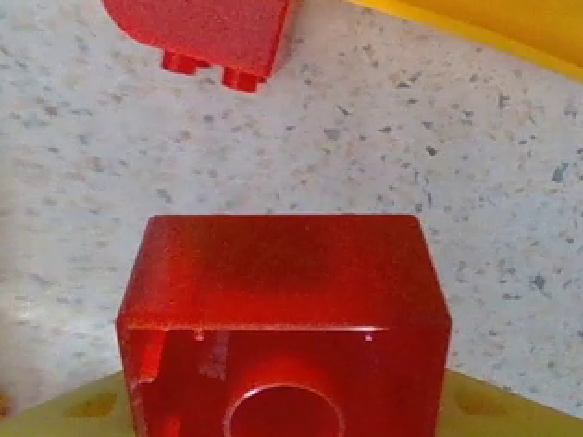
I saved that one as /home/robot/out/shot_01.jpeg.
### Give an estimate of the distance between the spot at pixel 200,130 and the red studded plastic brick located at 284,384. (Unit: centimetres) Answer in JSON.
{"value_cm": 14.2}

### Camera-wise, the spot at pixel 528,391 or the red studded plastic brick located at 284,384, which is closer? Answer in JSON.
{"value": "red studded plastic brick located at 284,384"}

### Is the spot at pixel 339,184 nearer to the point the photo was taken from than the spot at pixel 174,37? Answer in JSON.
{"value": false}

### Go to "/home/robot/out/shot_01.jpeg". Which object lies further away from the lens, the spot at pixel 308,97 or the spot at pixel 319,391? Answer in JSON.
{"value": "spot at pixel 308,97"}

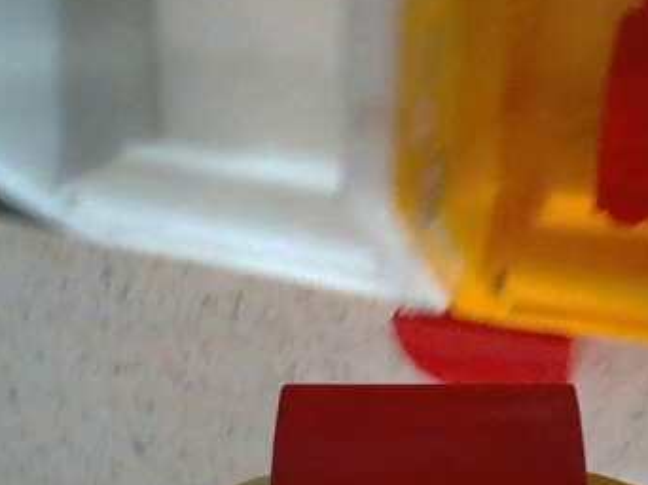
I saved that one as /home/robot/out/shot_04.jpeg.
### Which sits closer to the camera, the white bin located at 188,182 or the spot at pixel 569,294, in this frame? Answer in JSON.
{"value": "spot at pixel 569,294"}

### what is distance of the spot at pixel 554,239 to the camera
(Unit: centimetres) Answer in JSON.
{"value_cm": 16.9}

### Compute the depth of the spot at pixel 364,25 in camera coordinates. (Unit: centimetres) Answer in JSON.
{"value_cm": 12.6}

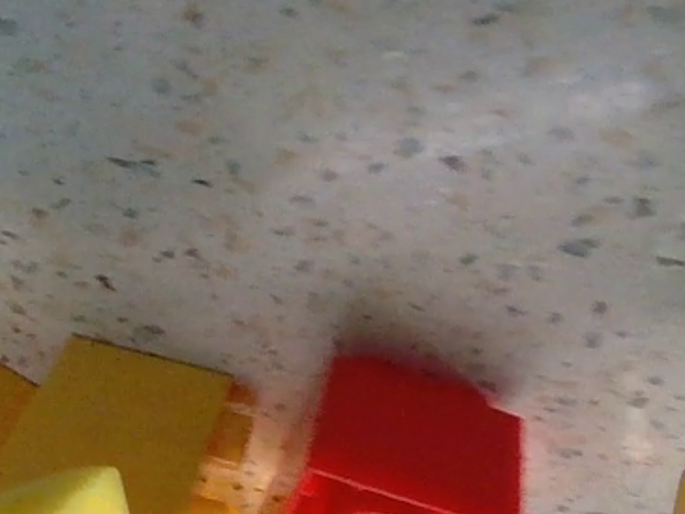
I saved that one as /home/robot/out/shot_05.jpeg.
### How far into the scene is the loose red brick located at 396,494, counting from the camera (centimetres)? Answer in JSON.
{"value_cm": 9.9}

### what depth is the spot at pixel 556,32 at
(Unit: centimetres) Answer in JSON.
{"value_cm": 7.5}

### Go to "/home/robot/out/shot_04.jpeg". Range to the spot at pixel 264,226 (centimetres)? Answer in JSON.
{"value_cm": 19.1}

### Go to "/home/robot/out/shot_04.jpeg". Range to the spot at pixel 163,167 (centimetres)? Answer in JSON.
{"value_cm": 23.1}

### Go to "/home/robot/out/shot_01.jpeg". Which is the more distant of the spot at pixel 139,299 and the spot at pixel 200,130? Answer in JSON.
{"value": "spot at pixel 200,130"}

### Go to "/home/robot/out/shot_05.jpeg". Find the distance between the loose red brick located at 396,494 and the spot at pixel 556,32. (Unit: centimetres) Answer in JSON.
{"value_cm": 6.2}

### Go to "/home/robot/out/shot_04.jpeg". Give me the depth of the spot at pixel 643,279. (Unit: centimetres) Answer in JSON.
{"value_cm": 15.3}

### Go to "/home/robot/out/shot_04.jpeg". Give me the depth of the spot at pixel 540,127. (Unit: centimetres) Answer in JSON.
{"value_cm": 18.9}

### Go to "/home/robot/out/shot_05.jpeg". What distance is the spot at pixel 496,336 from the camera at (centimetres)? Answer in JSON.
{"value_cm": 11.0}

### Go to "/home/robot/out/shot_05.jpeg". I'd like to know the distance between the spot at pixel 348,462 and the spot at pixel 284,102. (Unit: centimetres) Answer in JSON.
{"value_cm": 4.9}

